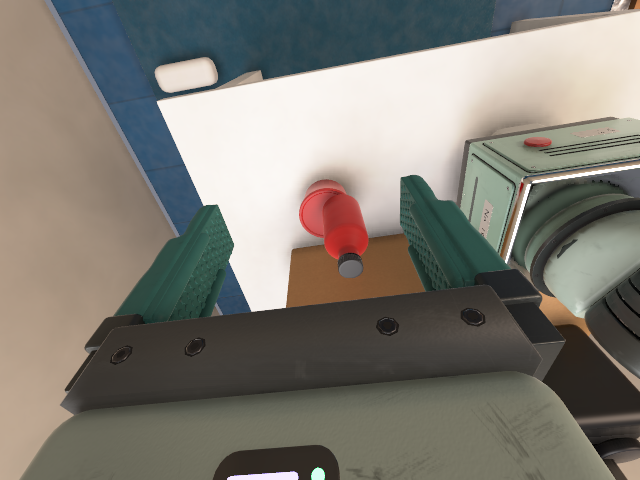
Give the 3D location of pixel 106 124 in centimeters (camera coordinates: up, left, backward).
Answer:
(48.7, 90.0, -118.7)

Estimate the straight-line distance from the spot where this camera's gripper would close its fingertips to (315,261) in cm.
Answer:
50.7

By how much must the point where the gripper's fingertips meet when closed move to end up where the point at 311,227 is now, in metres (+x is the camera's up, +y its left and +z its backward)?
(0.012, 0.013, -0.441)

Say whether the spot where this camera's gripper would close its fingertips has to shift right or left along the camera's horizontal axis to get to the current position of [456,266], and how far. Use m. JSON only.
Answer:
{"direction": "right", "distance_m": 0.046}

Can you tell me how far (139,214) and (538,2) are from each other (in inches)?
71.38

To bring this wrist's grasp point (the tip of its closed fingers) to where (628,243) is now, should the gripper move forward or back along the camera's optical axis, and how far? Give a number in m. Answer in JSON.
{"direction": "forward", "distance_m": 0.151}

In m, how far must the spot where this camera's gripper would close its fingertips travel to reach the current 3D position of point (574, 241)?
0.362

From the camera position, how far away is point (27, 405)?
2.522 feet

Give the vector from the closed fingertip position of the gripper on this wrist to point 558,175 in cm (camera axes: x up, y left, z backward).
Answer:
(6.3, -29.2, -18.7)

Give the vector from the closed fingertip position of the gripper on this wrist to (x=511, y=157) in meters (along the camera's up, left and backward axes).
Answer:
(0.102, -0.274, -0.243)

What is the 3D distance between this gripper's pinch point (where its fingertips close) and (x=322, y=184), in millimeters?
440

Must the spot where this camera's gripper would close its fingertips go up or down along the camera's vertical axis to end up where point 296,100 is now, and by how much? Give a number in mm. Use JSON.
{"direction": "up", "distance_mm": 242}

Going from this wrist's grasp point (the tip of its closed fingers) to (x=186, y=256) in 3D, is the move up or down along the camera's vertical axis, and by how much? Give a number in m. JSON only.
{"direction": "down", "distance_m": 0.021}

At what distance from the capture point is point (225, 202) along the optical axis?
637 millimetres

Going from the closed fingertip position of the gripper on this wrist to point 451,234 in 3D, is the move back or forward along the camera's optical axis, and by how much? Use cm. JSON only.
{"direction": "back", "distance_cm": 5.6}

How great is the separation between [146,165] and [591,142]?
1546 millimetres

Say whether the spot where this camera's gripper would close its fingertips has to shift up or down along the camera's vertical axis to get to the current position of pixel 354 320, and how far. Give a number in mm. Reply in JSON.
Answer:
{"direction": "down", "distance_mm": 32}

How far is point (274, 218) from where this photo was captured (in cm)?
66.4

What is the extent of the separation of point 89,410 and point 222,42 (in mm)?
1297

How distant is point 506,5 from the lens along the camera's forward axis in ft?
3.353
